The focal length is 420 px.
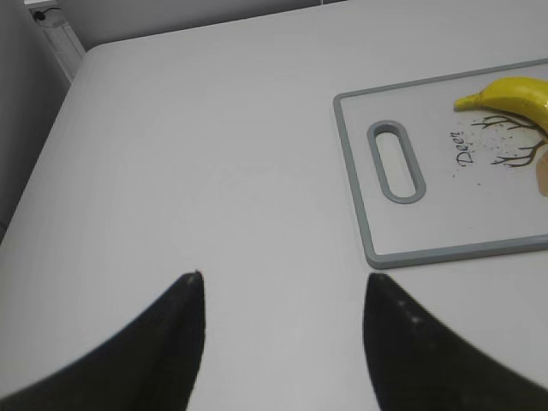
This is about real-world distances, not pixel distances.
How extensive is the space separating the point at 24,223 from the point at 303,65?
0.383 meters

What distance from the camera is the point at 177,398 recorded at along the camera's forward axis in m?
0.095

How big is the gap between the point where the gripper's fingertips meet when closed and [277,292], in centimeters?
24.7

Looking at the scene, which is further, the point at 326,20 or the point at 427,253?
the point at 326,20

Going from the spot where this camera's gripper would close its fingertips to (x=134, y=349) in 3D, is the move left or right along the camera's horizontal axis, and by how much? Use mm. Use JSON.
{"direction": "left", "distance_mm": 29}

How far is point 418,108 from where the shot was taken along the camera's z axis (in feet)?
1.524

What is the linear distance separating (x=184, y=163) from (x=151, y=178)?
0.041 m

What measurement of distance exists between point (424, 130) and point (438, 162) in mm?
46

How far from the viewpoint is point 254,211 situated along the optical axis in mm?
420

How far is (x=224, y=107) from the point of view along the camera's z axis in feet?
1.741

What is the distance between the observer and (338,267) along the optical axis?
0.366m

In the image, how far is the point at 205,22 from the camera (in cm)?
67.8

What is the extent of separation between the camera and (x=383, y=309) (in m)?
0.100

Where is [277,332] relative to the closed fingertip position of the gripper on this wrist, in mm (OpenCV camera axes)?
(-1, 80, 219)

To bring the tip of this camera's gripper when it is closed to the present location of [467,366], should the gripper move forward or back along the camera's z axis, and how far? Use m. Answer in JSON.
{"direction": "back", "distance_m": 0.047}

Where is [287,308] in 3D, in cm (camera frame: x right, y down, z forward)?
(0.9, 9.7, 35.1)

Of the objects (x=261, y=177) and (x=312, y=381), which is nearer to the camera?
(x=312, y=381)

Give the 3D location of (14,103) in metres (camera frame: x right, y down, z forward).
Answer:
(-0.346, -0.118, 0.558)

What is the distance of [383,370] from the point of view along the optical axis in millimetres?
101

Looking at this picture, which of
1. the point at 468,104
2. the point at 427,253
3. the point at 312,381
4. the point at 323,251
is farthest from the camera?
the point at 468,104

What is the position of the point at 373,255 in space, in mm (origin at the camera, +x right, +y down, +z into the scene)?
(83, 54, 361)

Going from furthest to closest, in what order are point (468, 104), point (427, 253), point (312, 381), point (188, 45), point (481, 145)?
point (188, 45) > point (468, 104) > point (481, 145) > point (427, 253) > point (312, 381)

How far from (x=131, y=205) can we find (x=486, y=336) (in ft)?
1.159

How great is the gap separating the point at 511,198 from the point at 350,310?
0.578 ft

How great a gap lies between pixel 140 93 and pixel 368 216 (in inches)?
14.46

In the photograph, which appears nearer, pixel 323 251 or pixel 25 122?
pixel 323 251

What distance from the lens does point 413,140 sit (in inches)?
17.17
